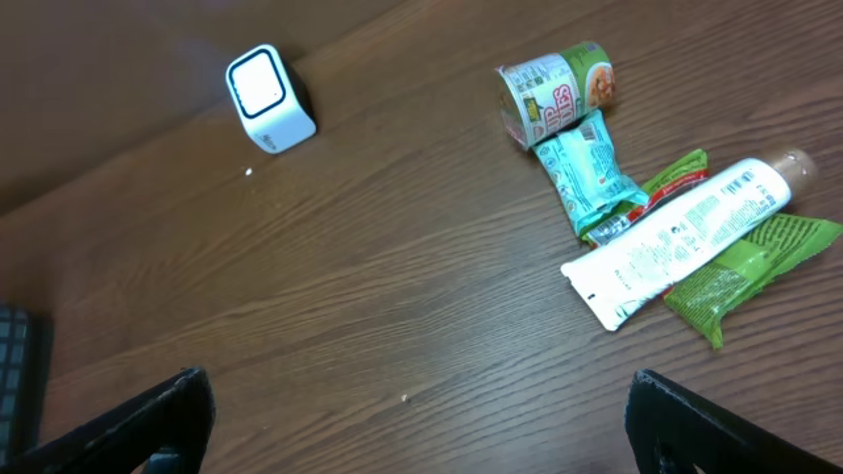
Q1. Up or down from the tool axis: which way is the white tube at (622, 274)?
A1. down

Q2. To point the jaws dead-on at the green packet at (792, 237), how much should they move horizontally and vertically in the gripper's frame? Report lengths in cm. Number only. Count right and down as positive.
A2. 30, 7

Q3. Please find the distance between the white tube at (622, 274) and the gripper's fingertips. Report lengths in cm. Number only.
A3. 34

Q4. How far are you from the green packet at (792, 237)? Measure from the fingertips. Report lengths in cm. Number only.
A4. 40

